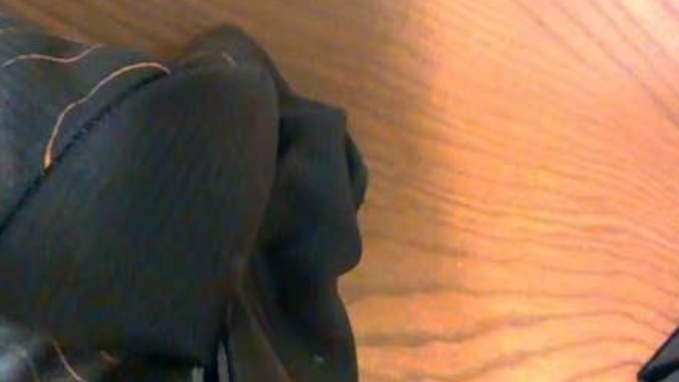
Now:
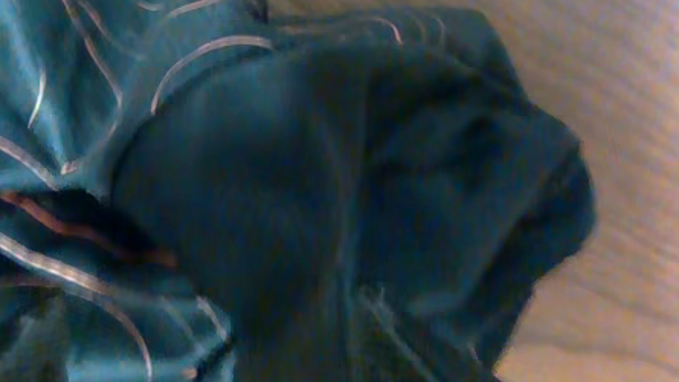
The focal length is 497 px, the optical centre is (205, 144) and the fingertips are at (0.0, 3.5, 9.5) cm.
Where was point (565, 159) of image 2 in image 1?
[346, 147]
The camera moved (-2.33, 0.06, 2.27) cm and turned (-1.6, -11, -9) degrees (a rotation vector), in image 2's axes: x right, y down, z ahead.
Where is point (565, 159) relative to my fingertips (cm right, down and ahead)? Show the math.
Same point in image 1: (346, 147)
Lens distortion: small
Corrected for the turn = (346, 147) rotated by (1.6, 11, 9) degrees = (455, 164)
Shift in x = 455 − 565 = -110 px
Pixels from centre = 455 − 205 = 250 px
Depth = (focal length × move right − pixels from centre × move ahead) / shift = (497 × (-2.33) − 250 × 2.27) / (-110) = (-1158.01 − 567.5) / (-110) = -1725.51 / (-110) = 15.7 cm
Right of the camera = (x − centre x) × depth / focal length = (565 − 205) × 15.7 / 497 = 11.4 cm
Down from the camera = (y − centre y) × depth / focal length = (159 − 144) × 15.7 / 497 = 0.5 cm
From the fingertips = (right, down, depth) − fingertips = (11.4, 0.5, 15.7) − (0.0, 3.5, 9.5) = (11.4, -3.0, 6.2) cm
Between the fingers? no
